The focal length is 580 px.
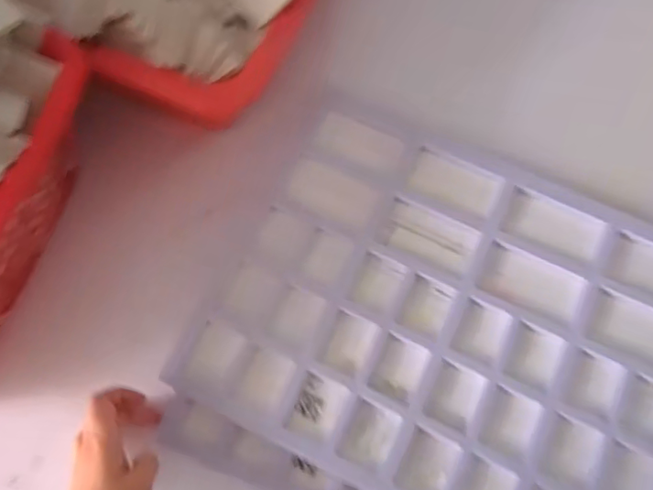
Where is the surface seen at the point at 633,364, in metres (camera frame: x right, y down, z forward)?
(0.266, 0.107, 0.547)

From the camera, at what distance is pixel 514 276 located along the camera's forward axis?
571 millimetres

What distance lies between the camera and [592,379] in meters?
0.535

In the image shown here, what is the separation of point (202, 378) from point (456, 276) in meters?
0.256

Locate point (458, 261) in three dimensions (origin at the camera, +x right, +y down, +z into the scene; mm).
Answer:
(121, 18, 574)

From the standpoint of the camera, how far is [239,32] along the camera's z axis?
49.4 cm

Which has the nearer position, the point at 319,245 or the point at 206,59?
the point at 206,59

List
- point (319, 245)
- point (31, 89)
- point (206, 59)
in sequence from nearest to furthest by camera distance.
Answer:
point (31, 89)
point (206, 59)
point (319, 245)

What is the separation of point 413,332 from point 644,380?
202 mm

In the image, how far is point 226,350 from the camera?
52.0cm

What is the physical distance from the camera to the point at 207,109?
504 millimetres

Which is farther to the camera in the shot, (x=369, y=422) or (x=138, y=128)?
(x=138, y=128)

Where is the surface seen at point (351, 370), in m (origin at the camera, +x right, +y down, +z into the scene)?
(0.019, 0.113, 0.520)

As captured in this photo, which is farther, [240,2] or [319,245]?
[319,245]

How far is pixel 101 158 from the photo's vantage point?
1.858 ft

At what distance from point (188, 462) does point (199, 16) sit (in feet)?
1.255

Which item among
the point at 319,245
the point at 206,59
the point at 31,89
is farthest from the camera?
the point at 319,245

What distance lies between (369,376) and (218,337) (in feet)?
0.461

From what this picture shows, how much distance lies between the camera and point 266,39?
505 mm

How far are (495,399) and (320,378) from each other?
15.3 cm

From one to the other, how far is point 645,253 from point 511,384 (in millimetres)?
189

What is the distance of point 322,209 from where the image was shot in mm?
571

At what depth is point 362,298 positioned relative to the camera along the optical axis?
1.787 ft
